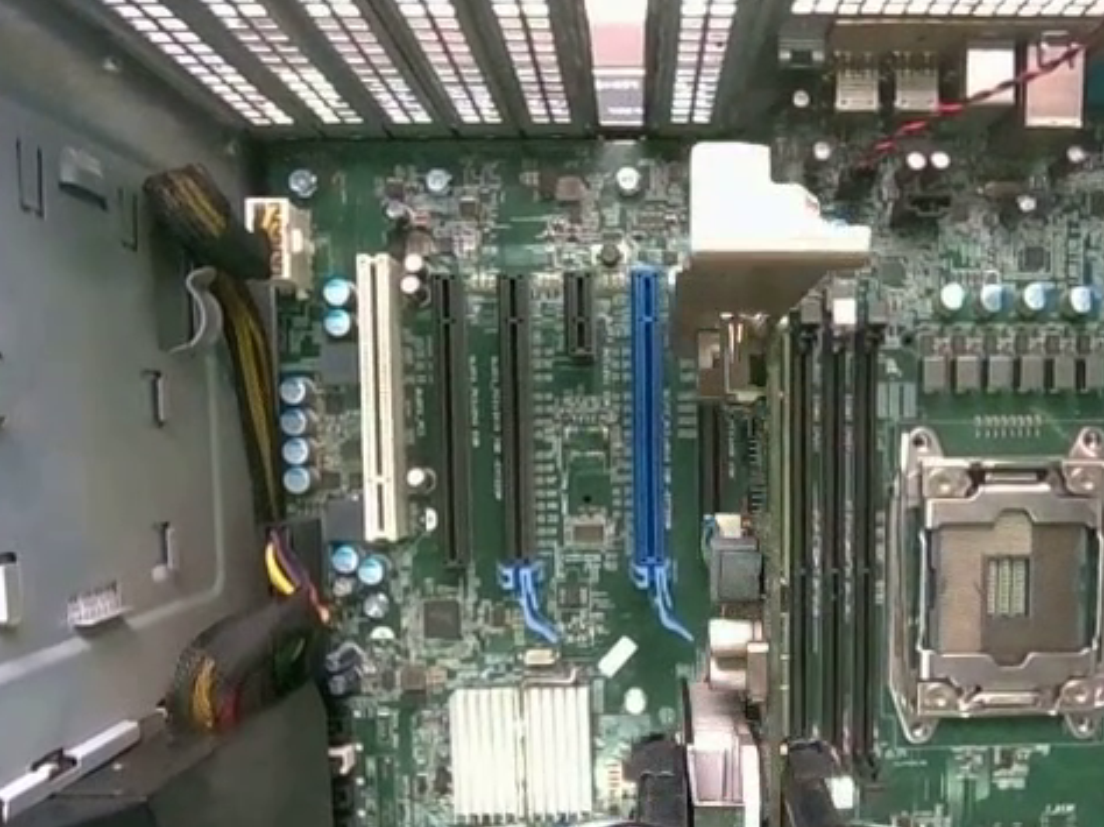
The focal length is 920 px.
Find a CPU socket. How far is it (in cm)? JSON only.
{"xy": [1000, 541], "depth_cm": 29.2}
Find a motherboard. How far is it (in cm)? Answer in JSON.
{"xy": [897, 483], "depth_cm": 28.7}
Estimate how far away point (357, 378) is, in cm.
27.8
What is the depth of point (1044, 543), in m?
0.29
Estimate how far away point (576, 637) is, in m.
0.29
